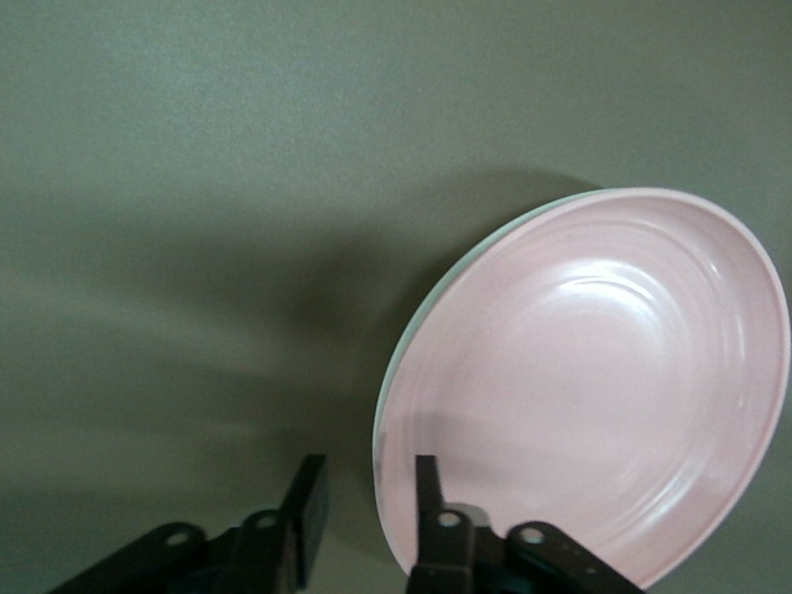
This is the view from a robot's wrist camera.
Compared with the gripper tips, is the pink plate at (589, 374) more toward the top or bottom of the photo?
Top.
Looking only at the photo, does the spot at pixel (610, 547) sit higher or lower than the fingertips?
Lower.
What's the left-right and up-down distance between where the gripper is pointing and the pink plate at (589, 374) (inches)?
3.7 in right and 1.0 in up.
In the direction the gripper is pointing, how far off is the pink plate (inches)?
~1.9 in.
